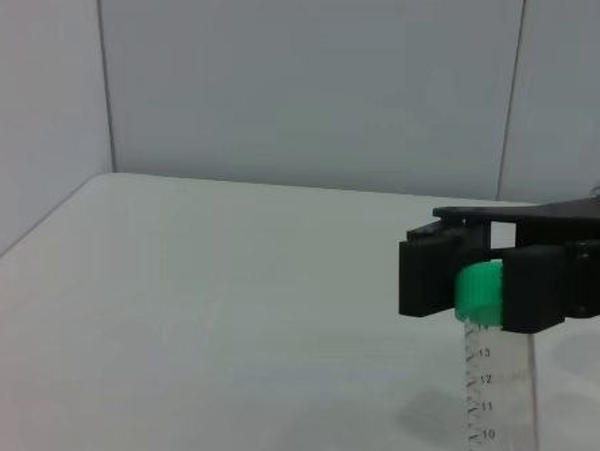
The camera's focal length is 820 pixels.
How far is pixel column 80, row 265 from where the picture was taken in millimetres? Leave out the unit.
631
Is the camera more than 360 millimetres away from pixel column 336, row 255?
yes
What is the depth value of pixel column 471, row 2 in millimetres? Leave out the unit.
714
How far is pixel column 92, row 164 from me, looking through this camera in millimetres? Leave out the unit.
785
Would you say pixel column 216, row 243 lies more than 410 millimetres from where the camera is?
yes
